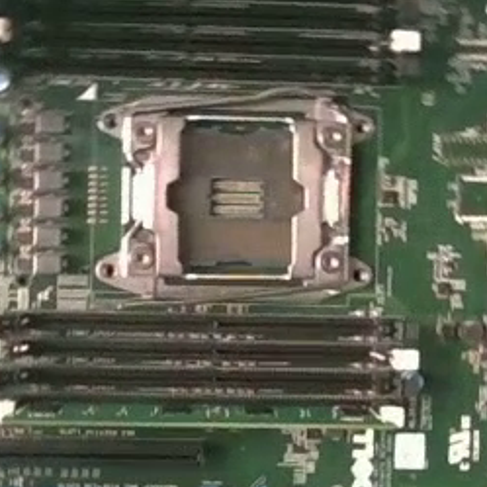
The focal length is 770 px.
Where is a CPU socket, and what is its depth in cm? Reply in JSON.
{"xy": [235, 198], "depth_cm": 29.0}
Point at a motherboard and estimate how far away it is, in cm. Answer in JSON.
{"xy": [186, 208], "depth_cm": 28.8}
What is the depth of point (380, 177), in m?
0.294
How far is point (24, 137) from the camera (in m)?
0.290
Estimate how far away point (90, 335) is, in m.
0.289
